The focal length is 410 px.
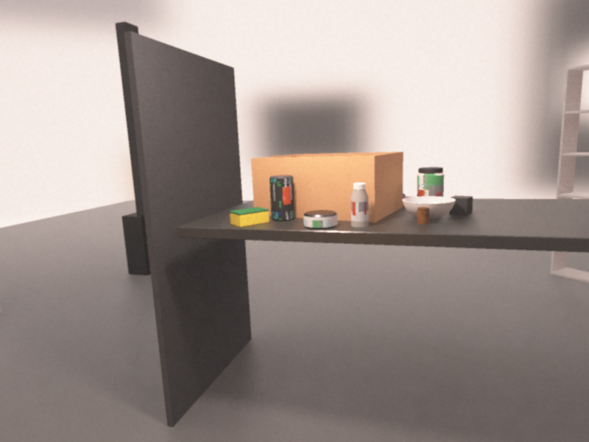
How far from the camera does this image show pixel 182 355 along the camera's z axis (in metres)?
1.28

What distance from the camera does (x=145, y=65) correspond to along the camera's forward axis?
1.09 metres

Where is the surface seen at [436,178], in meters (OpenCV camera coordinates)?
(0.404, -0.121, 1.181)

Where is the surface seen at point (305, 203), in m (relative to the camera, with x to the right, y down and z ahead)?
(0.032, -0.048, 1.159)

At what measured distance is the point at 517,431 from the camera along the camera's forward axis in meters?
1.17

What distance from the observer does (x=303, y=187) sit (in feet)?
3.78

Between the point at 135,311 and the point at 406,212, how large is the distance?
1572mm

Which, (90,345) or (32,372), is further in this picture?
(90,345)

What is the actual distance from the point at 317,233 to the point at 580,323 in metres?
1.50

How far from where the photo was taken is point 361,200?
1.00m

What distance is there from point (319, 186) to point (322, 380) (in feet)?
2.41

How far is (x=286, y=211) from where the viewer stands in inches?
44.40

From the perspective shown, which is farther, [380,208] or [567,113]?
[567,113]

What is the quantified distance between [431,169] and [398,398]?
74.0cm

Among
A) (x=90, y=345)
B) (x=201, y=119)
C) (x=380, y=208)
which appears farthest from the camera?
(x=90, y=345)

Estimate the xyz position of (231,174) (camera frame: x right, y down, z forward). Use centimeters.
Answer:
(-24.0, -17.5, 157.9)

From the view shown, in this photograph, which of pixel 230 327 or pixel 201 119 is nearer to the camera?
pixel 201 119

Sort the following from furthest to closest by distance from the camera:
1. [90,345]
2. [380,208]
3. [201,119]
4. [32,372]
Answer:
1. [90,345]
2. [32,372]
3. [201,119]
4. [380,208]

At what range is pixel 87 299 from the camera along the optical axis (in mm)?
2349

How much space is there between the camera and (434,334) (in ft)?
5.79

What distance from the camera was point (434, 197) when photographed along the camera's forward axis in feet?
3.77

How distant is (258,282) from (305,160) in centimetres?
150.2

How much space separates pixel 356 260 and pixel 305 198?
1.81m
